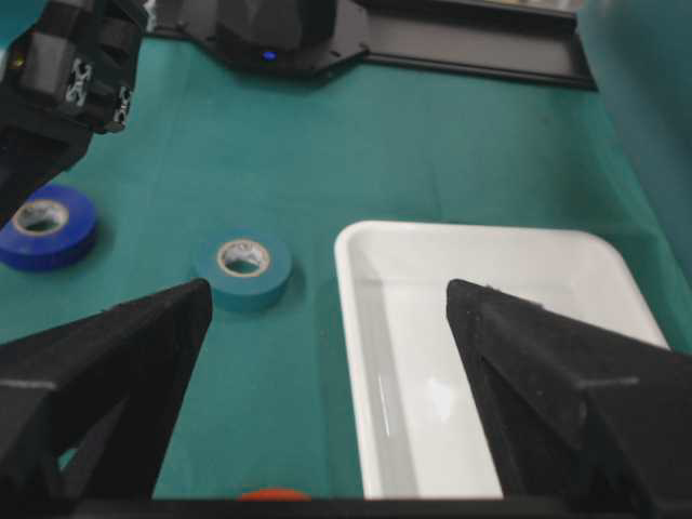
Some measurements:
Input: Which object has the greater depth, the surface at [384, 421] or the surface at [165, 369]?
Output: the surface at [384, 421]
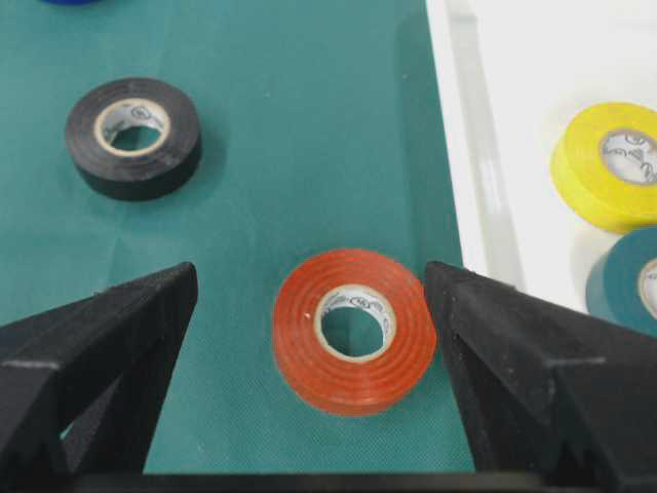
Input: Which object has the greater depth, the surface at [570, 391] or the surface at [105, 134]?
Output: the surface at [105, 134]
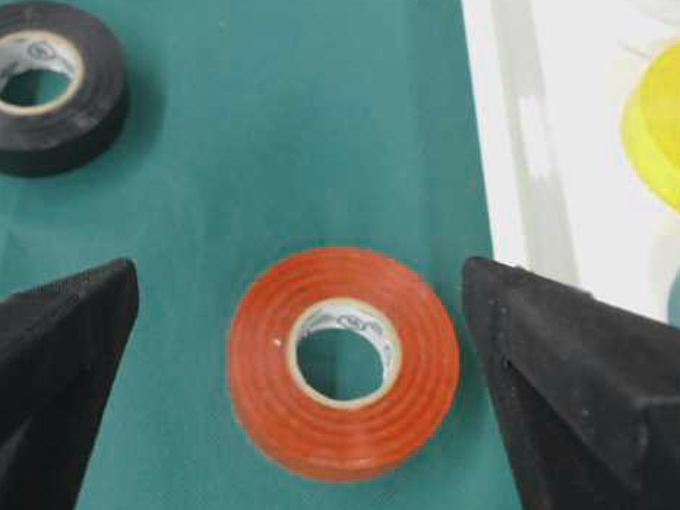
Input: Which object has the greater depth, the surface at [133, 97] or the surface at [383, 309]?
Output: the surface at [133, 97]
